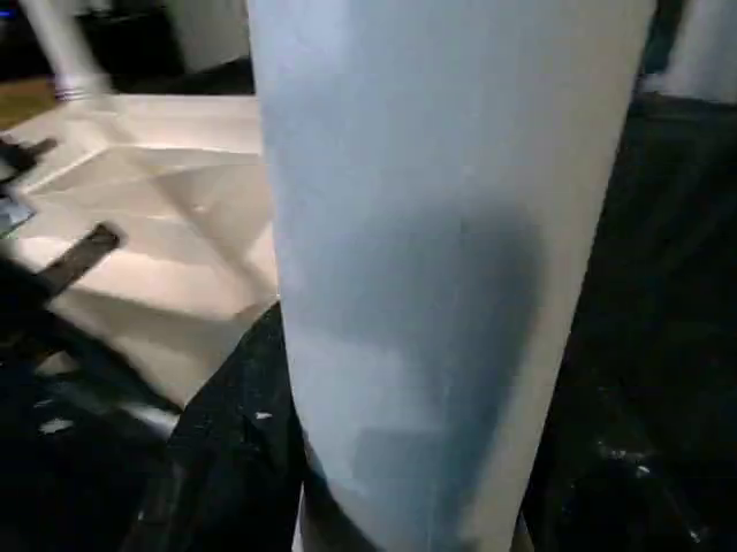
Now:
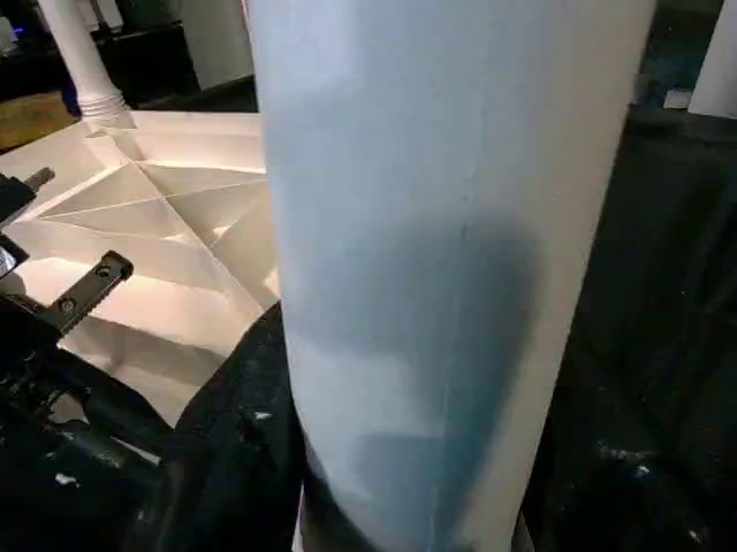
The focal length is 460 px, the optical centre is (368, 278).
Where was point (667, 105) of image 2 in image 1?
[642, 89]
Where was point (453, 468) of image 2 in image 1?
on the gripper
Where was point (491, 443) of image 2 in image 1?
on the gripper
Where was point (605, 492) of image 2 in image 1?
on the gripper
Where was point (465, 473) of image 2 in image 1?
on the gripper
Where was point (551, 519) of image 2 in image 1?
on the gripper
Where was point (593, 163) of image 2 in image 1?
on the gripper
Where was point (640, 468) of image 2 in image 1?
on the gripper
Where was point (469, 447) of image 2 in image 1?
on the gripper
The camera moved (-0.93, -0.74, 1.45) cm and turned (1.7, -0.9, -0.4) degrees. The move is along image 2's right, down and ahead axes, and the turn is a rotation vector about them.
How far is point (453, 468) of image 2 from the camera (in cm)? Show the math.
In image 1: it moves with the camera, so can't triangulate
Estimated depth ~ 6.3 cm
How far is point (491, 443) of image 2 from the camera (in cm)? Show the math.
In image 1: it moves with the camera, so can't triangulate
Estimated depth ~ 6.2 cm
